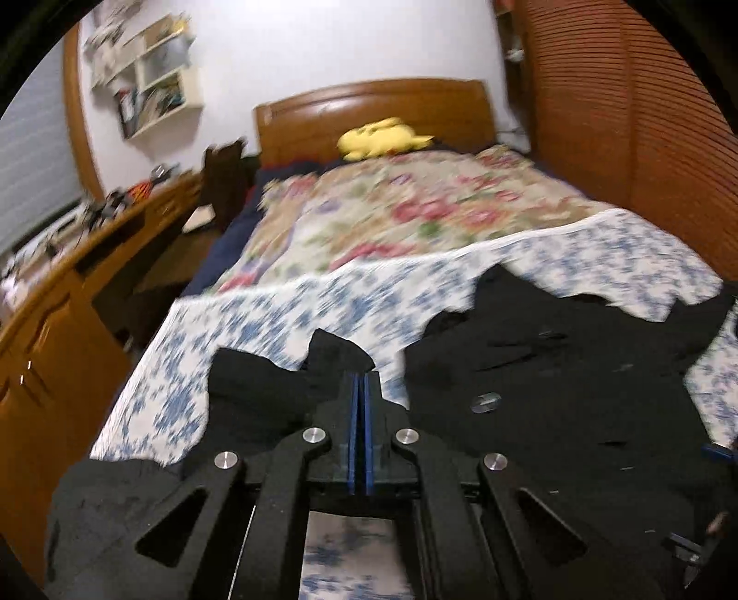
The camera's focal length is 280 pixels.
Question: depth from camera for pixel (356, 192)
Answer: about 1080 millimetres

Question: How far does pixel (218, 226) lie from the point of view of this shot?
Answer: about 1040 millimetres

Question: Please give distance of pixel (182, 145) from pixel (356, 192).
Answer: about 1371 millimetres

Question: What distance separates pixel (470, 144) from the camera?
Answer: about 1447 millimetres

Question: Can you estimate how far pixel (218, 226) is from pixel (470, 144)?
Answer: about 1478 millimetres

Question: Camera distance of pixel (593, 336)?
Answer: about 332 millimetres

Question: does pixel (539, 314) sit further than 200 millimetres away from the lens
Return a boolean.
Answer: true

